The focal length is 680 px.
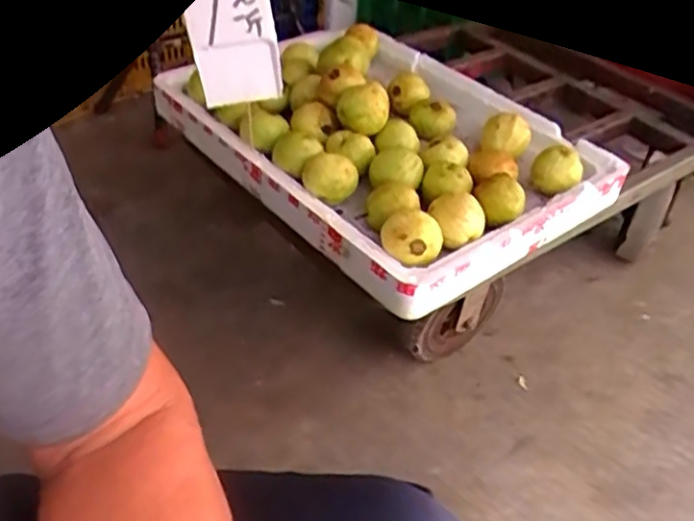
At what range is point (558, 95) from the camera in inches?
54.74

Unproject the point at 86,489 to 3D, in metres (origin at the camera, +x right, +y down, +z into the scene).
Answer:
(-0.135, 0.119, 0.352)

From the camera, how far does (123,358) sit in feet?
1.148

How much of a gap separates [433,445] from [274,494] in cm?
56.1

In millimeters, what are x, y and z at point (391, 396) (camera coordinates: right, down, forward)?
(69, 210, 1053)

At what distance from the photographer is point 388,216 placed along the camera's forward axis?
2.628ft

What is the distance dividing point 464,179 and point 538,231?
11.6 centimetres

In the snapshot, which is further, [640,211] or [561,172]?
[640,211]

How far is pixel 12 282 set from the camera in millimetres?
295

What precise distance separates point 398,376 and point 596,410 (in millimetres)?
317

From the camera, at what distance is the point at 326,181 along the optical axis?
2.835ft

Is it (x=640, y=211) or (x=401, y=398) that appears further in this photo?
(x=640, y=211)

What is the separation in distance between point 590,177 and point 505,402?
39.0cm

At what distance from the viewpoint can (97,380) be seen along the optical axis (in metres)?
0.341

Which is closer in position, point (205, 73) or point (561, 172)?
point (205, 73)

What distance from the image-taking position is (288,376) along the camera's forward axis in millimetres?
1178

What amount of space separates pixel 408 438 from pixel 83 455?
663mm

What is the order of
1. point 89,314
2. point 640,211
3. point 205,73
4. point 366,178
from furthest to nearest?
1. point 640,211
2. point 366,178
3. point 205,73
4. point 89,314

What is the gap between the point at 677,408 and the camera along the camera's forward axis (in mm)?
1055

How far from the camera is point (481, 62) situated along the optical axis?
149.6 cm

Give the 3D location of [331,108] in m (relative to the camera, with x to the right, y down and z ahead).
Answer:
(-0.022, -0.213, 0.953)

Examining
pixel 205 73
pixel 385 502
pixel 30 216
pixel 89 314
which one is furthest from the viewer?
pixel 205 73

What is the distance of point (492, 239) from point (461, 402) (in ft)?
1.026
